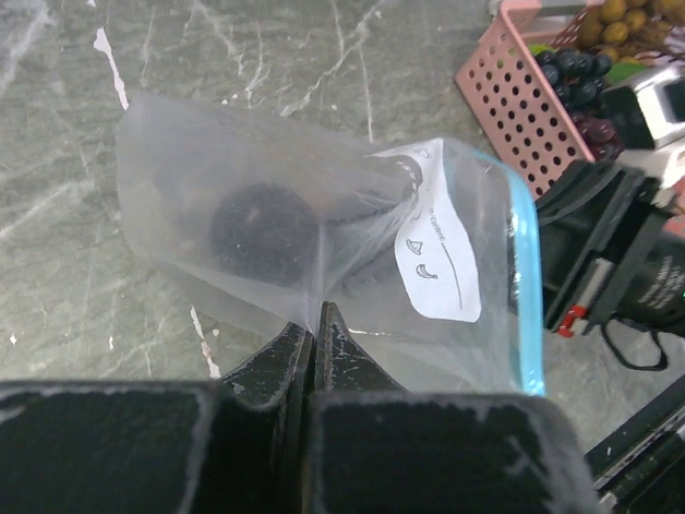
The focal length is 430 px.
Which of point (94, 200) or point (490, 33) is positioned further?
point (490, 33)

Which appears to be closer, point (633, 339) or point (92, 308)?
point (92, 308)

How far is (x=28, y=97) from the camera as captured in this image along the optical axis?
26.9 cm

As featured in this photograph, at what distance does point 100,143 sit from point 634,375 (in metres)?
0.491

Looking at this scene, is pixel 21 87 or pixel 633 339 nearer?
pixel 21 87

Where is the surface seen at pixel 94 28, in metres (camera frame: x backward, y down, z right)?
(-0.303, -0.164, -0.178)

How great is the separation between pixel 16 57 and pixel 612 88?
1.235ft

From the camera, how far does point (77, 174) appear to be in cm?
26.5

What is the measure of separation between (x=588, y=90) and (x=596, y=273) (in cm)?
21.6

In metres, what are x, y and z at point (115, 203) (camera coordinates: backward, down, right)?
(-0.268, -0.034, -0.144)

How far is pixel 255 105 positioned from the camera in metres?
0.335

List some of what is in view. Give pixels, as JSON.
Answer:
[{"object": "white label", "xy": [437, 264]}]

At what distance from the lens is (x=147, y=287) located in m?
0.259

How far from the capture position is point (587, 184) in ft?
0.785

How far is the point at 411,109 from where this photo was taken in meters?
0.404

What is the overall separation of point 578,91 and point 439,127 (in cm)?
12.1

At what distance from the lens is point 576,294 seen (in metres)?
0.237

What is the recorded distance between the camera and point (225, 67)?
0.337 metres
